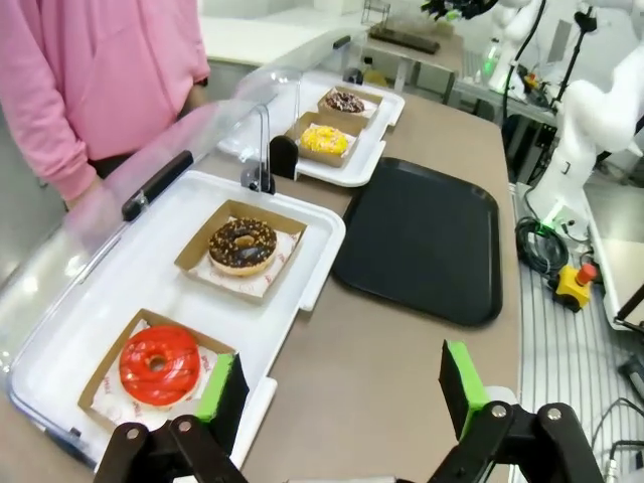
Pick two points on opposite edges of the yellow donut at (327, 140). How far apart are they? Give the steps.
Real size ≈ 9.0 cm
Edges: (302, 135), (348, 143)
Size in the image = sqrt((348 - 302)^2 + (143 - 135)^2) = 47 px
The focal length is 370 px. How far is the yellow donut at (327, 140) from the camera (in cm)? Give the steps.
Distance = focal length * real size / size in the image = 370 * 9.0 / 47 = 70.9 cm
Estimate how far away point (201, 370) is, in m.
0.366
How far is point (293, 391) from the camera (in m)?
0.384
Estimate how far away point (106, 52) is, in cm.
47.4
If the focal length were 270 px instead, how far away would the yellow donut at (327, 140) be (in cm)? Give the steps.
Distance = focal length * real size / size in the image = 270 * 9.0 / 47 = 51.7 cm
